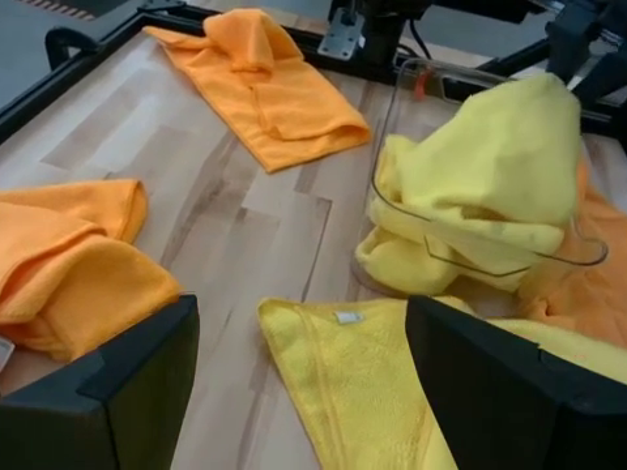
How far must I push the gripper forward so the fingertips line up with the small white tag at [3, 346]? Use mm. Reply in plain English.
The approach-axis offset between the TCP and the small white tag at [3, 346] is 139mm.

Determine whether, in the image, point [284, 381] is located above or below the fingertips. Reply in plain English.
In the image, point [284, 381] is below the fingertips.

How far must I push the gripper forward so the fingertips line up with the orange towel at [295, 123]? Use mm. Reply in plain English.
The approach-axis offset between the TCP and the orange towel at [295, 123] is 435mm.

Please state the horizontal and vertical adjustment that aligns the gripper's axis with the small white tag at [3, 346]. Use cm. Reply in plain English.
To center the small white tag at [3, 346] on the tool axis, the gripper moves 18.4cm to the left and 10.6cm down.

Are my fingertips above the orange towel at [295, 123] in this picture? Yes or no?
No.

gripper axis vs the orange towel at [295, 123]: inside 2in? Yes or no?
yes

